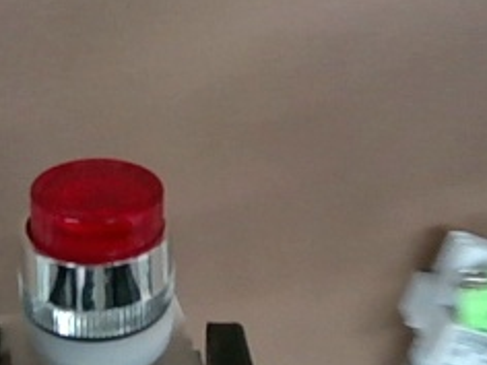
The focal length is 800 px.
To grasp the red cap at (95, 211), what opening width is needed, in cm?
about 2.2 centimetres
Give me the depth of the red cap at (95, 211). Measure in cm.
about 13.5 centimetres
